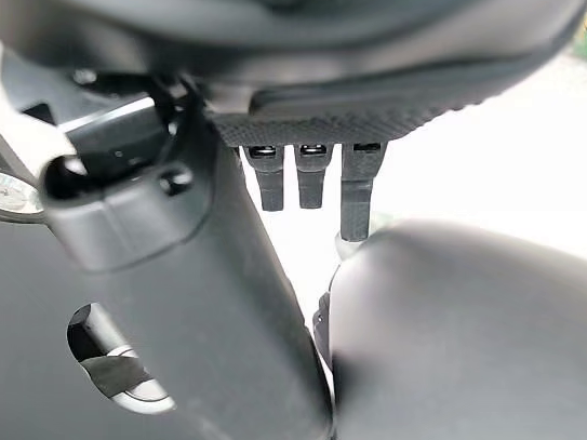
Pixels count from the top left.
The z-distance from the camera to the spot at pixel (573, 278) is 8.8 cm.
The spot at pixel (161, 385) has a depth from the camera of 6.9 cm.
The spot at pixel (247, 401) lies at roughly 7.4 cm from the camera.
The distance from the spot at pixel (247, 401) to the spot at pixel (238, 210) is 4.5 cm.
The image puts the spot at pixel (238, 210) at a depth of 6.8 cm.
distance from the spot at pixel (161, 385) to the spot at pixel (573, 278) is roughly 10.5 cm
